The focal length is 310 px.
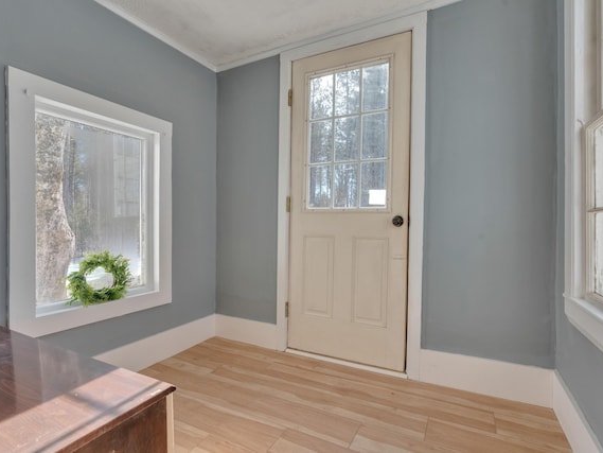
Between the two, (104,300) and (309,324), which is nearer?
(104,300)

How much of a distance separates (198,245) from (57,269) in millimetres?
939

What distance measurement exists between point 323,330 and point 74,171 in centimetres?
187

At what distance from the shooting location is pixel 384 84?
6.60 feet

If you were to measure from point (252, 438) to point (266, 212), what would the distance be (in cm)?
150

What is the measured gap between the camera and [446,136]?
1.84m

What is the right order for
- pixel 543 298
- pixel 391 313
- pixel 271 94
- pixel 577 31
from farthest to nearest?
pixel 271 94 → pixel 391 313 → pixel 543 298 → pixel 577 31

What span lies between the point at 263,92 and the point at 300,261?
1363 mm

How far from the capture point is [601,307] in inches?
44.7

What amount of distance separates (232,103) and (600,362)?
8.89 feet

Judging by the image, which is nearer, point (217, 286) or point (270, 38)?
point (270, 38)

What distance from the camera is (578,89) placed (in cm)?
130

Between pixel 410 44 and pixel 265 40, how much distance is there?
105cm

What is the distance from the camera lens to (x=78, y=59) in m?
1.76

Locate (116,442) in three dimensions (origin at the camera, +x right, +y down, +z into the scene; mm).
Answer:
(-445, 519, 751)

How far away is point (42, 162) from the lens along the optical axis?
1678 millimetres

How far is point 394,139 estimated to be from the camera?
1.96 metres

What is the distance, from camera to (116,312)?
194 centimetres

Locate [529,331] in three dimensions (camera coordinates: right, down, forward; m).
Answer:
(1.25, 0.57, 1.65)

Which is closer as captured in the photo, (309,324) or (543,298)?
(543,298)

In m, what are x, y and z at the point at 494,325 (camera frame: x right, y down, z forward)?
(1.10, 0.56, 1.73)

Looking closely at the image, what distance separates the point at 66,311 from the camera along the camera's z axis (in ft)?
5.61

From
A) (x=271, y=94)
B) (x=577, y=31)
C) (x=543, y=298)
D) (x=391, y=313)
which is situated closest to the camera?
(x=577, y=31)
